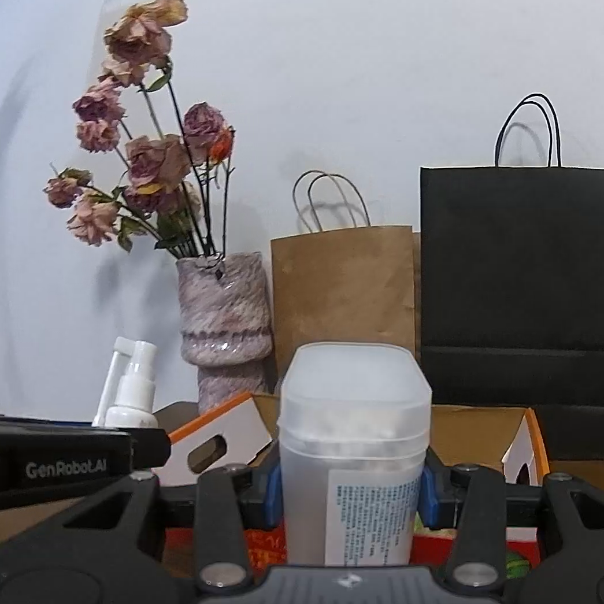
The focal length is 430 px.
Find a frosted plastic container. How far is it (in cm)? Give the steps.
Location: (355, 405)
Edges: (280, 452), (424, 456)
Size in the image = √((424 - 280)² + (456 - 452)²) = 144 px
Physical size ≈ 3.6 cm
Distance from the camera = focal length × physical size / size in the image = 430 × 3.6 / 144 = 10.8 cm
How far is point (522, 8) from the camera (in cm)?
44.4
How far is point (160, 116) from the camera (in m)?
0.648
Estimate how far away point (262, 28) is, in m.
0.564
